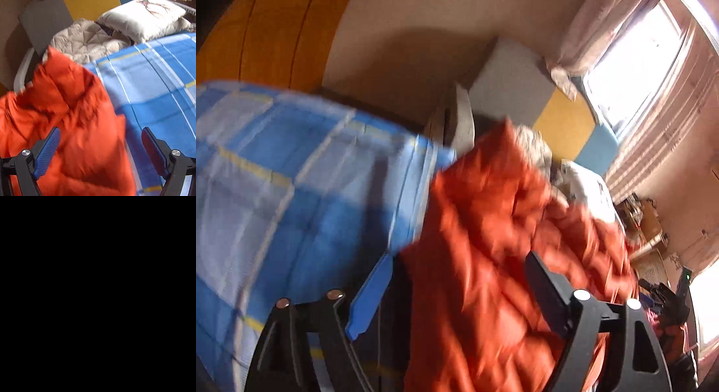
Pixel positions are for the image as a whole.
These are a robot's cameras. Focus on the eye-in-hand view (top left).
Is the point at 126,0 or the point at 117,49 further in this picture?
the point at 126,0

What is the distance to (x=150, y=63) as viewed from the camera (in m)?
0.275

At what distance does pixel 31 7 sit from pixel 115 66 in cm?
83.9

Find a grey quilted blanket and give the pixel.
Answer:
(85, 43)

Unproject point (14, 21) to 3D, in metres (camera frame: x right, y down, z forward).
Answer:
(-0.846, -0.766, 0.796)

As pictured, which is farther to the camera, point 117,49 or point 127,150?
point 117,49

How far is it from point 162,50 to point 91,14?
0.664m

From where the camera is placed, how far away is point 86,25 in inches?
25.44

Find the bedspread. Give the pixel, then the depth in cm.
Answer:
(188, 103), 18.6 cm

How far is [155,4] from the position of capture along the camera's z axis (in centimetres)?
47.4

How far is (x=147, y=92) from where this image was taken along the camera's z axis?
0.766ft

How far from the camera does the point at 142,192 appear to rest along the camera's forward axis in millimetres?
135

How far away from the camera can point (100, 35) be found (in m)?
0.665

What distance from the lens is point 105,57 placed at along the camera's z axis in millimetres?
342

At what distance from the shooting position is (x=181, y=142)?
0.509 ft

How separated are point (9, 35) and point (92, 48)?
103.1 centimetres

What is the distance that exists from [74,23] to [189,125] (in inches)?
32.57

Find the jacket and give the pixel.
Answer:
(62, 132)

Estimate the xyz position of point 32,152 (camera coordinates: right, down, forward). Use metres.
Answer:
(-0.047, 0.039, 0.071)

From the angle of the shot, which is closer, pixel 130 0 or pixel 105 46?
pixel 105 46

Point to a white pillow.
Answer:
[143, 17]
